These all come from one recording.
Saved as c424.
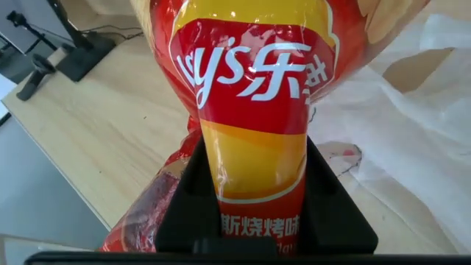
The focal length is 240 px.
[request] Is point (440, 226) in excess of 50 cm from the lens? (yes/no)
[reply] No.
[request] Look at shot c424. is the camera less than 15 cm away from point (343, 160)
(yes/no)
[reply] No.
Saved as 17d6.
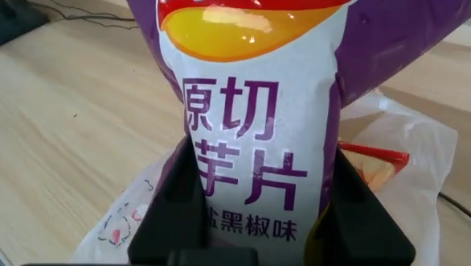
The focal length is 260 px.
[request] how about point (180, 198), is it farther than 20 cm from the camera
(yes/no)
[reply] No.
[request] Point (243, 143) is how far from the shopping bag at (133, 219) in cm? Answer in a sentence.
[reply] A straight line from the shopping bag at (133, 219) to point (243, 143) would be 17.8 cm long.
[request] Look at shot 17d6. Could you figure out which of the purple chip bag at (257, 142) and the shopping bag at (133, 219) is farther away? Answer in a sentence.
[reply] Checking the purple chip bag at (257, 142) against the shopping bag at (133, 219), the farther from the camera turns out to be the shopping bag.
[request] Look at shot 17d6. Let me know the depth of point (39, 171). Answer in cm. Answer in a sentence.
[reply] Point (39, 171) has a depth from the camera of 39.0 cm.
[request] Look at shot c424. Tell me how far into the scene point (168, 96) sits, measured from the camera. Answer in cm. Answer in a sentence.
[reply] Point (168, 96) appears at a camera distance of 51.4 cm.
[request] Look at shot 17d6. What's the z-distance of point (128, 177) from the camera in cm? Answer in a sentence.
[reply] Seen from the camera, point (128, 177) lies at a depth of 37.3 cm.
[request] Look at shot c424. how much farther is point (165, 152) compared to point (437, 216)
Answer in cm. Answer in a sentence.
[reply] The difference in camera distance, point (165, 152) minus point (437, 216), is 20.4 cm.
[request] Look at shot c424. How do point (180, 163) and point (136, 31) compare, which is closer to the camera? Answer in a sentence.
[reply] Of point (180, 163) and point (136, 31), the shallower in depth is point (180, 163).
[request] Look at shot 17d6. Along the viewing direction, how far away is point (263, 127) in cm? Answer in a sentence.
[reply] Looking through the camera, point (263, 127) is about 6.8 cm away.
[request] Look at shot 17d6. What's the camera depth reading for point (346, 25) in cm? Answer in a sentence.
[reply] The camera is separated from point (346, 25) by 6.8 cm.
